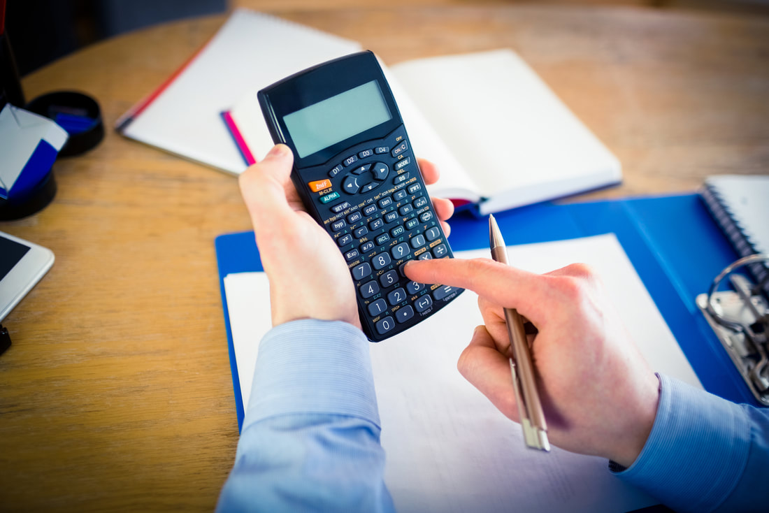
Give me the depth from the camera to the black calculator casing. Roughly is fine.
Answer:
Around 43 cm.
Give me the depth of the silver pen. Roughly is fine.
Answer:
Around 36 cm.
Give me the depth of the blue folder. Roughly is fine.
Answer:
Around 51 cm.
